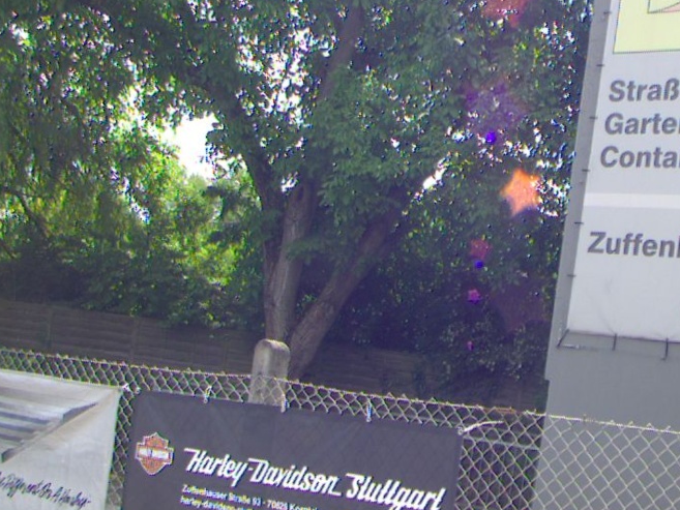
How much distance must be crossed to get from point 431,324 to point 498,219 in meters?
3.05

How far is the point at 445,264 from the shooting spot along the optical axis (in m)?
18.0

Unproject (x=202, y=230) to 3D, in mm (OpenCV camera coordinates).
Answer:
(-2865, -457, 22480)

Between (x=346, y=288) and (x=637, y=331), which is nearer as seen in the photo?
(x=637, y=331)

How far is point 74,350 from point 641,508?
12966 mm

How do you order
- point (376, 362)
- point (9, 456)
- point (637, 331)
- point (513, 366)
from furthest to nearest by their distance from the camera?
point (376, 362)
point (513, 366)
point (637, 331)
point (9, 456)

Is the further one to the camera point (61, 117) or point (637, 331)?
point (61, 117)

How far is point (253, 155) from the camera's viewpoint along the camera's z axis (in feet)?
58.1

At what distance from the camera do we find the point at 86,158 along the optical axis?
23329 millimetres

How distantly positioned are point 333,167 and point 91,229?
8.58 meters

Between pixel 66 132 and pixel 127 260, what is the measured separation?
534 cm

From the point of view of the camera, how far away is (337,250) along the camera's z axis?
1664 centimetres

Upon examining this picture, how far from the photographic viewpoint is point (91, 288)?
22091 millimetres

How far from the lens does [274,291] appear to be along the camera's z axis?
16843mm

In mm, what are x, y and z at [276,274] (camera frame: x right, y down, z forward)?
(-984, 337, 16928)

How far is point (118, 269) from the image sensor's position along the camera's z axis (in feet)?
62.8

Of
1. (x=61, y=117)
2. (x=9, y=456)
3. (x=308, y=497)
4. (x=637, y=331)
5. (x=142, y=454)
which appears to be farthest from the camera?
(x=61, y=117)

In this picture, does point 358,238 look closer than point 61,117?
Yes

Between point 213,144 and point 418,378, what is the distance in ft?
16.1

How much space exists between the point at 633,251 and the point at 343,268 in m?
7.66

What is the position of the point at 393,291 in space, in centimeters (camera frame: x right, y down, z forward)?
(104, 66, 1931)

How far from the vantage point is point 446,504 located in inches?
166

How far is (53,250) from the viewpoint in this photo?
2266 cm
